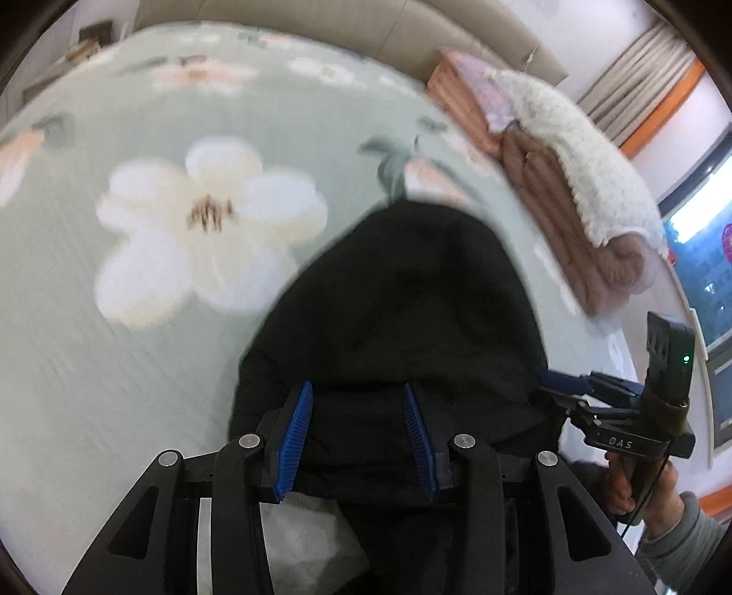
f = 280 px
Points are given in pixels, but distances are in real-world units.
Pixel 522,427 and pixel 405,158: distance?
37.2 cm.
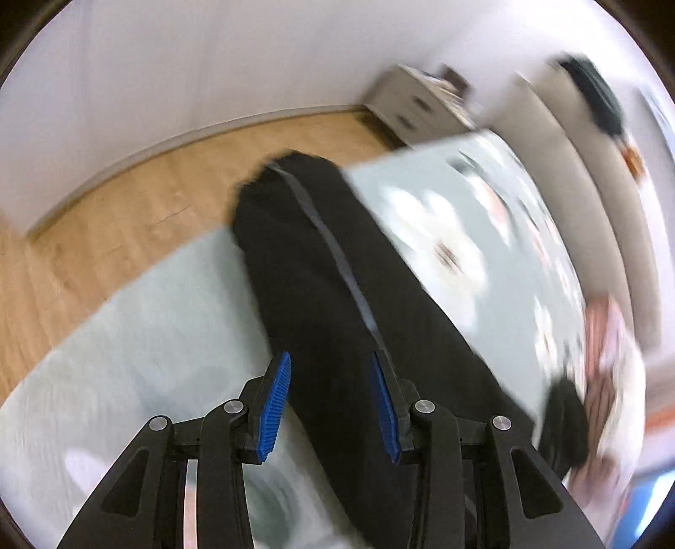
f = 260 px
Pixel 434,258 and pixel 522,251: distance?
40.1 cm.
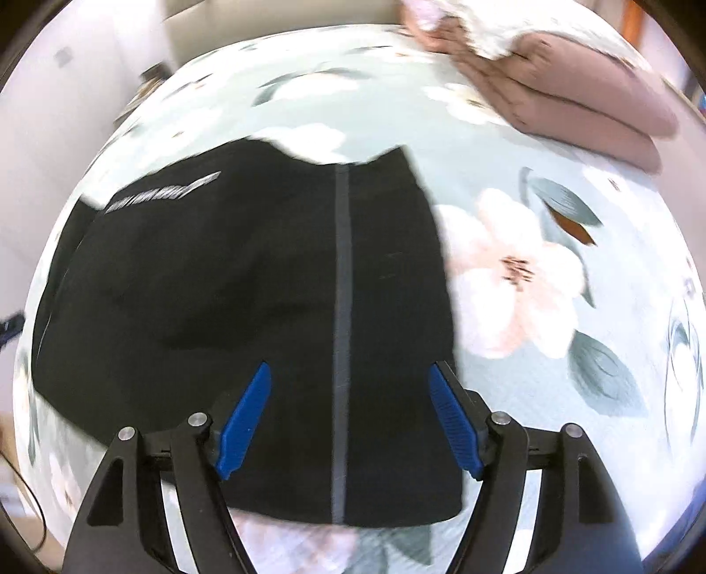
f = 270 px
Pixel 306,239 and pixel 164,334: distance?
12.6 cm.
